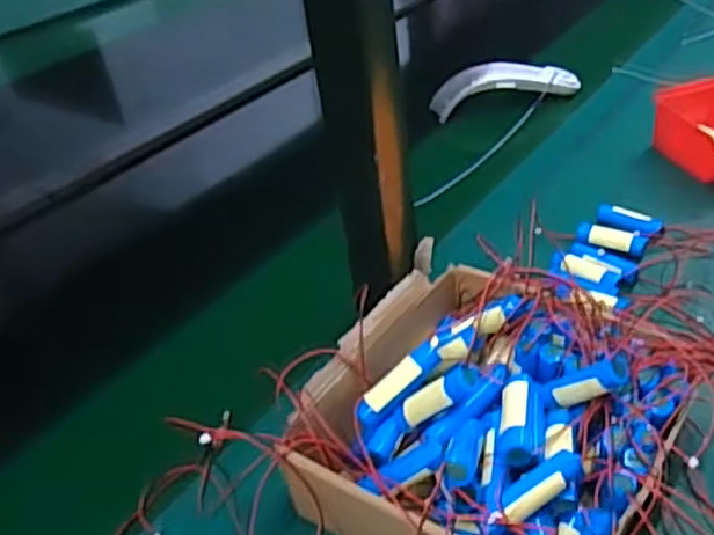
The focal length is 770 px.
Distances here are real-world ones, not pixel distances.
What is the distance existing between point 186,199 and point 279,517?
1.522 metres

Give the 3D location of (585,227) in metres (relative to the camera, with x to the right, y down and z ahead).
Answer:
(0.220, -0.039, 0.711)

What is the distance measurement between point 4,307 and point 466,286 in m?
1.518

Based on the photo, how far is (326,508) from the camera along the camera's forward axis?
480 mm

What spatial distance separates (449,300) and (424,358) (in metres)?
0.086

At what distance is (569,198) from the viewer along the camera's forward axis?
801mm

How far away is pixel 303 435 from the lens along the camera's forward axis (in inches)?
19.49

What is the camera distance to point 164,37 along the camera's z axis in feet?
6.382

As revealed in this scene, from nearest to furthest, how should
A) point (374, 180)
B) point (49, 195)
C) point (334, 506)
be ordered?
point (334, 506), point (374, 180), point (49, 195)

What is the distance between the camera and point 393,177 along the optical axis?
571 mm

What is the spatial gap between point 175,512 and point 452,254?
0.327m

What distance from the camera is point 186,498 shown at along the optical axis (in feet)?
1.838

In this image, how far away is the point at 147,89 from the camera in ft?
6.656

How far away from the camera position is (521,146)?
0.884 m

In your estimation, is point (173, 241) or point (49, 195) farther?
point (173, 241)

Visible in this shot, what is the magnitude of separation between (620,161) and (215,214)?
134.0 cm

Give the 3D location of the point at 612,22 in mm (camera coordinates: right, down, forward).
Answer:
(408, -396, 1171)

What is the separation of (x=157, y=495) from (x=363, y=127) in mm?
281

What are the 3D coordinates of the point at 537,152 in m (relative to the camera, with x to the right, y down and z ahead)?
(0.210, -0.135, 0.872)

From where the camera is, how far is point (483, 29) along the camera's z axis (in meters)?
2.643

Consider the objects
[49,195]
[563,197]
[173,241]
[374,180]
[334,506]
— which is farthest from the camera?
[173,241]

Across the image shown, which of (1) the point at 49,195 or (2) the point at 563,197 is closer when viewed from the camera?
(2) the point at 563,197
